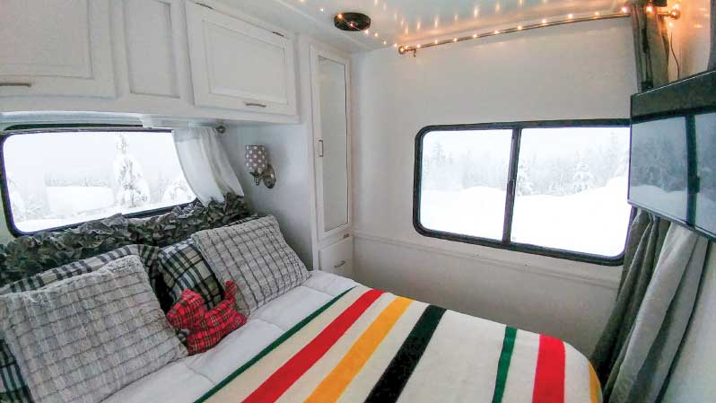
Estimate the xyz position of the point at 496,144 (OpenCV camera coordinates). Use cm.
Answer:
(98, -40, 206)

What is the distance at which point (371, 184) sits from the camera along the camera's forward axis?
8.32ft

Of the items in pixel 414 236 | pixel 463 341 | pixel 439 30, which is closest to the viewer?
pixel 463 341

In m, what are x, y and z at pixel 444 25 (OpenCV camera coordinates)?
(0.58, -1.17, 1.93)

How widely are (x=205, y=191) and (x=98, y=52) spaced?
46.5 inches

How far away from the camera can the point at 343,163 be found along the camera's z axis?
8.20 feet

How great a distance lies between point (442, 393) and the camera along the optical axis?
109 centimetres

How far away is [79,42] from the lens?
1.11 metres

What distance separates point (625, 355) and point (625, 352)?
95mm

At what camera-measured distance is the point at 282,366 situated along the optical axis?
1209mm

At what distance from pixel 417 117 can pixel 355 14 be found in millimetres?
849

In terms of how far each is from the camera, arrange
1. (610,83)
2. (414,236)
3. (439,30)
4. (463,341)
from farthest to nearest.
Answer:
(414,236) > (439,30) > (610,83) > (463,341)

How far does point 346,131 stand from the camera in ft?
8.12

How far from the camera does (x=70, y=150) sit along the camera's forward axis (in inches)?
64.3

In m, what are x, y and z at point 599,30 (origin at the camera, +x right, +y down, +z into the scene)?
(1.37, -0.97, 1.65)

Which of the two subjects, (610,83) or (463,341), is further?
(610,83)

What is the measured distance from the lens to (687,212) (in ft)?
3.33

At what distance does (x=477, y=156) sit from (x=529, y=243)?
713mm

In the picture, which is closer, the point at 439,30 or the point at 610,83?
the point at 610,83

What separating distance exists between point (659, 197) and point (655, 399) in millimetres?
859

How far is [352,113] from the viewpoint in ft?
8.23

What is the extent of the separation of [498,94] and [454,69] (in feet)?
1.18

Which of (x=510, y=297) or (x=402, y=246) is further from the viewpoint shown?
(x=402, y=246)
